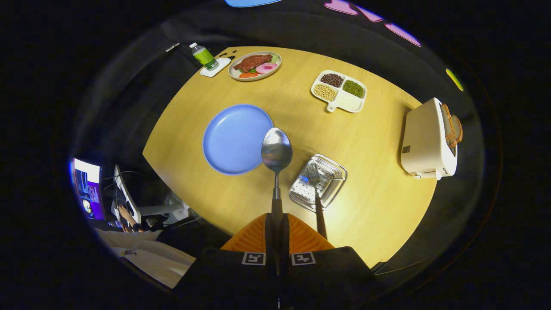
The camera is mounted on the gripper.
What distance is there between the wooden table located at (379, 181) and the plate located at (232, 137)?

39.7 cm

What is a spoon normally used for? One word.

Eating

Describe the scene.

A gripper holds a metal spoon over a light wooden table. On the table are a round blue plate, a plate of food, a divided white tray with small items in it, a clear container, a green bottle and a white appliance. The surroundings are dark, with a lit screen at the left.

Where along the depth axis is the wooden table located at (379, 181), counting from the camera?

28.3 cm

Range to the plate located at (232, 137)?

35.3 cm

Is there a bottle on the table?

Yes, there is.

